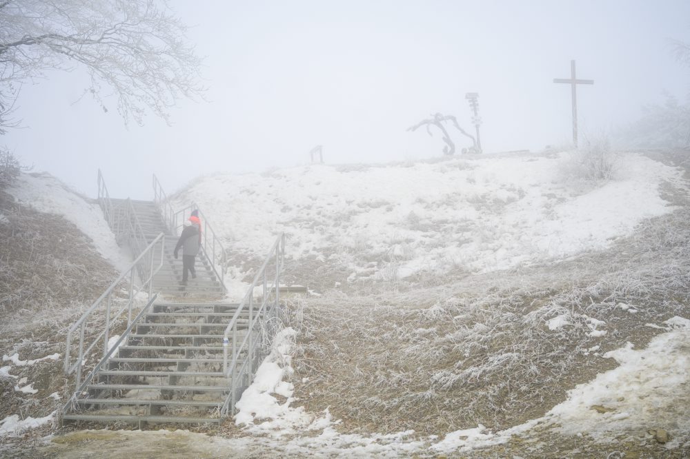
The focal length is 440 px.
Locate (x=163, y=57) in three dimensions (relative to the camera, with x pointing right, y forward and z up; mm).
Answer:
(-5672, 13711, 5391)

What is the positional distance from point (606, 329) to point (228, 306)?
6.25 m

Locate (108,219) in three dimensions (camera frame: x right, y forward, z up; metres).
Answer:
(-8.89, 16.47, 0.38)

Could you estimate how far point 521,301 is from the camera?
23.3ft

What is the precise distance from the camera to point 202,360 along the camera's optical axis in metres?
6.83

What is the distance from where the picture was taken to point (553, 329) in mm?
6168

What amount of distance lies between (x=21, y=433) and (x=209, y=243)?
1027cm

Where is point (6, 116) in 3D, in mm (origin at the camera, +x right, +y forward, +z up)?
(-10320, 13352, 3440)

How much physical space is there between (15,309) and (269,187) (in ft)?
35.6

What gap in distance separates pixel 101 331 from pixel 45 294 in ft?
14.7

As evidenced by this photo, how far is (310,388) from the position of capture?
6469mm

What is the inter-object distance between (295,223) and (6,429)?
11291 millimetres

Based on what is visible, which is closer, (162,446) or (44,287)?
(162,446)

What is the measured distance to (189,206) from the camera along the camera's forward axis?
56.5 feet

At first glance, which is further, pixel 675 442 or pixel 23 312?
pixel 23 312

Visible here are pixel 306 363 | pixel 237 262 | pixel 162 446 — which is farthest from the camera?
pixel 237 262

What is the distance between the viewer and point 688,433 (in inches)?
147

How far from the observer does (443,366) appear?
6109 mm

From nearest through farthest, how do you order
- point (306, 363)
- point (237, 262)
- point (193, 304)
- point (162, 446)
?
point (162, 446)
point (306, 363)
point (193, 304)
point (237, 262)

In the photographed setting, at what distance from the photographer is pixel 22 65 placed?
12359 millimetres

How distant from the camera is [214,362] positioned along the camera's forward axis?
7.16 meters

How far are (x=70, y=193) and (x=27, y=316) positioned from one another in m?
8.79

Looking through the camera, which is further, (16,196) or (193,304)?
(16,196)
